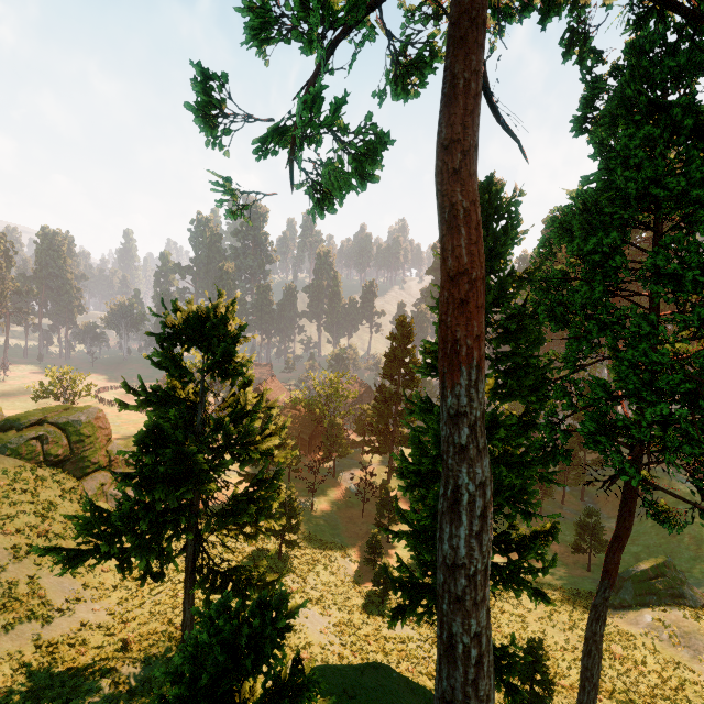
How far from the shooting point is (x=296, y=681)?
6.04 m

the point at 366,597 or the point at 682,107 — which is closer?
the point at 682,107

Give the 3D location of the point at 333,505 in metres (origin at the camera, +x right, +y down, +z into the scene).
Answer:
(-2.25, 19.06, 43.72)

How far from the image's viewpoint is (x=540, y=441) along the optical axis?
14.4 metres

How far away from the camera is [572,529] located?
4072cm

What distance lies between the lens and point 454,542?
8516mm

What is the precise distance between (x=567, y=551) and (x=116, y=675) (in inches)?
1561

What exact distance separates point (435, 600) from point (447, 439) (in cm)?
1040

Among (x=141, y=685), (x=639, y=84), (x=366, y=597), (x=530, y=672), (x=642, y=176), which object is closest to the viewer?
(x=639, y=84)

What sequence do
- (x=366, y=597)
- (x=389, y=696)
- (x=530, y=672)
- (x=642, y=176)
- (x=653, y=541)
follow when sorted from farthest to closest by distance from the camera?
(x=653, y=541), (x=366, y=597), (x=530, y=672), (x=642, y=176), (x=389, y=696)

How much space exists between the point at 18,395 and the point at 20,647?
286ft

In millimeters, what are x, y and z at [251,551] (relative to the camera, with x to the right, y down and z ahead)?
(-8029, 15926, 28078)

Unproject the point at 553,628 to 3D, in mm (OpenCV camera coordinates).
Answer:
(13762, 18862, 24000)

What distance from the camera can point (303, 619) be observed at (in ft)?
67.6

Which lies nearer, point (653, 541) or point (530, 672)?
point (530, 672)

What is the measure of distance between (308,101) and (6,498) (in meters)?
26.9

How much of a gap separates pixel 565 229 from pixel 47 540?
32.1m

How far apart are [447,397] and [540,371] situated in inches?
290

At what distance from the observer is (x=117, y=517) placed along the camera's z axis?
38.2 ft

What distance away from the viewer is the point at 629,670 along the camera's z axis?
785 inches

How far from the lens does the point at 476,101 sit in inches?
374

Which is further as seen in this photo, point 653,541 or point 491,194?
point 653,541

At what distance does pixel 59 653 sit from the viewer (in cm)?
1603
